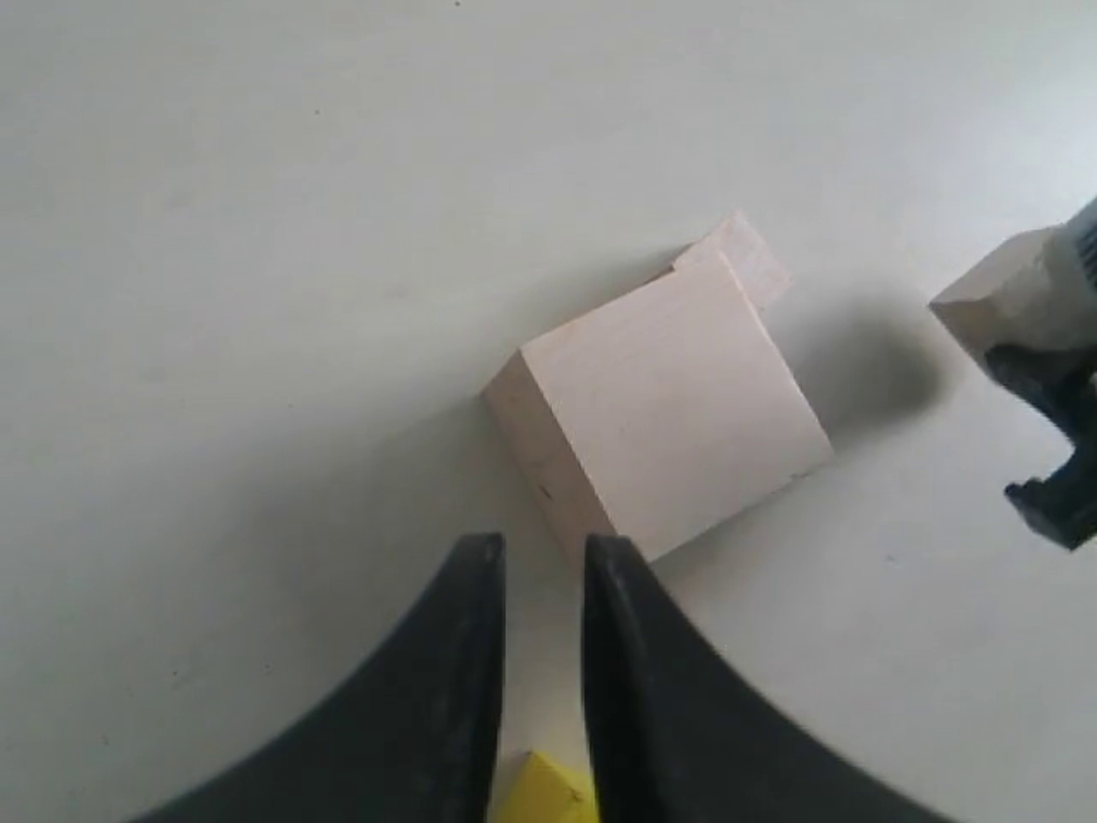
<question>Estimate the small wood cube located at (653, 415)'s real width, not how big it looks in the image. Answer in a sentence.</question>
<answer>For the small wood cube located at (653, 415), the width is 0.100 metres.</answer>
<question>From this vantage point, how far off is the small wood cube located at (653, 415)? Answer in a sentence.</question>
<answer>In this image, the depth of the small wood cube located at (653, 415) is roughly 0.265 metres.</answer>
